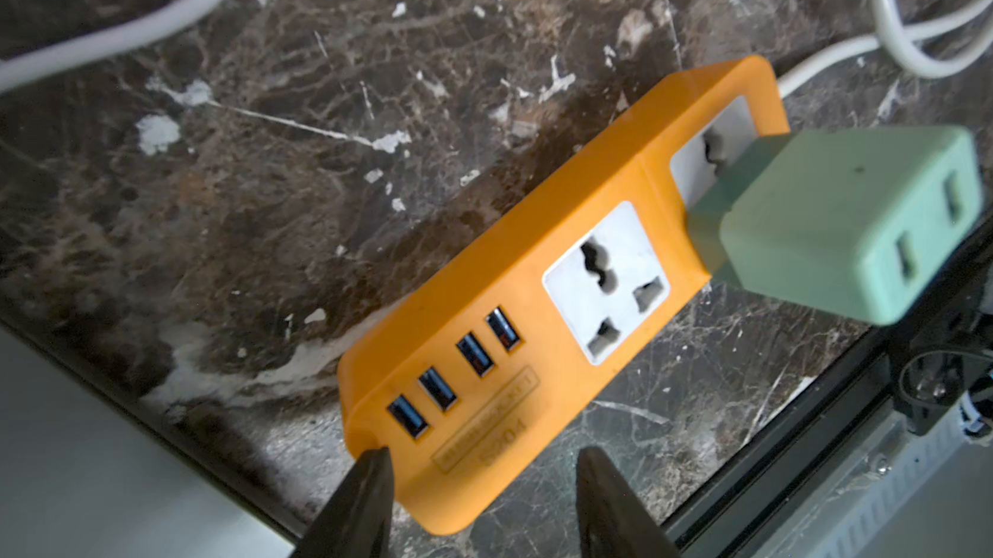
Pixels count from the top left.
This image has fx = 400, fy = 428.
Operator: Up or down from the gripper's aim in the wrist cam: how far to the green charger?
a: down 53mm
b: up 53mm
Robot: b
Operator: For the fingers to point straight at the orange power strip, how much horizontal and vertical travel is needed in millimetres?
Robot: right 4mm, then up 17mm
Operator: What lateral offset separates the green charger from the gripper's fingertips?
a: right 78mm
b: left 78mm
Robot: a
